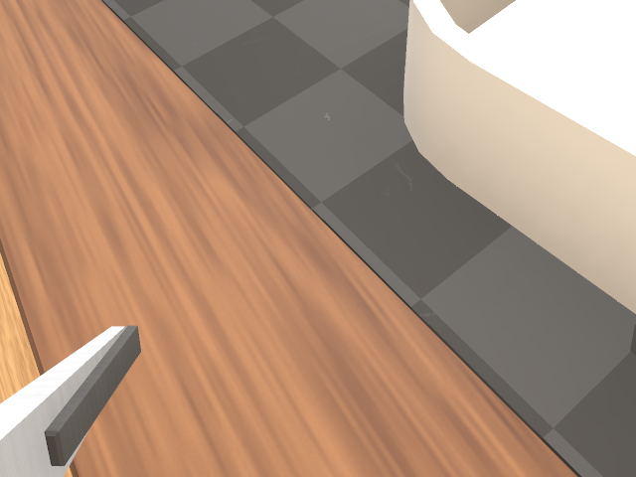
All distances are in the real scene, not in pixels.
The vector from the point at x=360, y=274 to the point at x=4, y=118 has a length of 14.1 centimeters.
In camera coordinates, the point at x=4, y=118 has a depth of 19.0 centimeters.
Looking through the camera, the point at x=595, y=178 is about 11.4 centimeters away.
As the crow flies, the point at x=89, y=293 to the point at x=467, y=345 is 10.2 centimeters.
As far as I can tell, the point at x=89, y=293 is 14.8 centimeters from the camera.
The point at x=83, y=58 and the point at x=482, y=183 sit about 15.7 centimeters from each other.
Looking through the camera, the point at x=360, y=274 is about 14.4 centimeters away.
Of the point at x=83, y=58 and the point at x=482, y=183, the more remote from the camera is the point at x=83, y=58.
